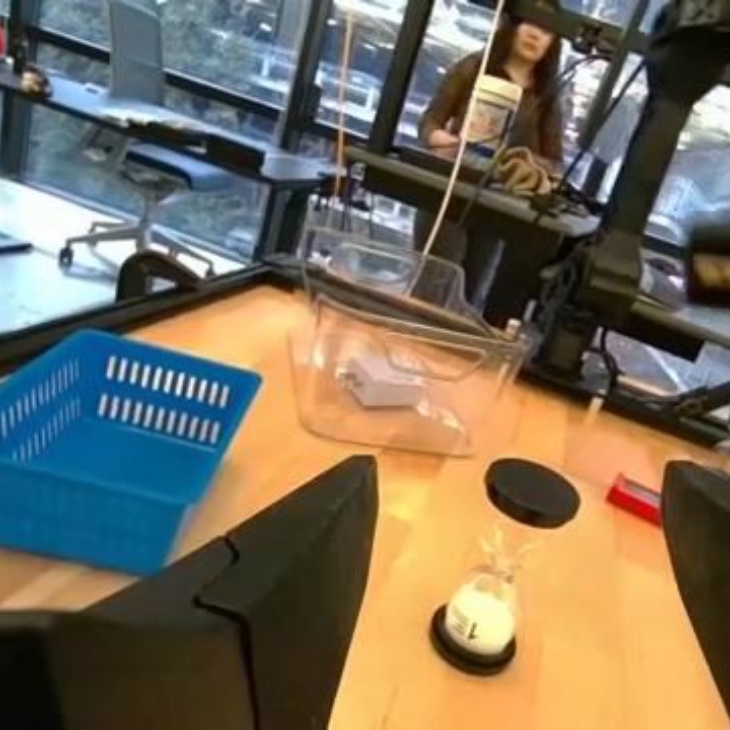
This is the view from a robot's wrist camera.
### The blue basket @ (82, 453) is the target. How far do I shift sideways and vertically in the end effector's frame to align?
Move the gripper 23.0cm to the left and 11.9cm down.

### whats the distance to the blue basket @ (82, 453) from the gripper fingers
My estimate: 35.6cm.

